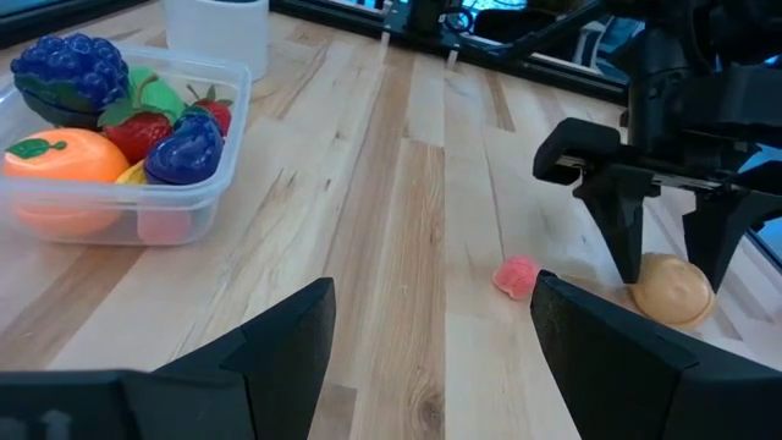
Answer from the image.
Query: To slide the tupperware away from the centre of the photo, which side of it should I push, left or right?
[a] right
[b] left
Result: [a] right
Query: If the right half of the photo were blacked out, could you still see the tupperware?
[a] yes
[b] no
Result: [a] yes
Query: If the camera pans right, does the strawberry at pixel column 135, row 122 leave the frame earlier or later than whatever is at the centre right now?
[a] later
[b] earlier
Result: [b] earlier
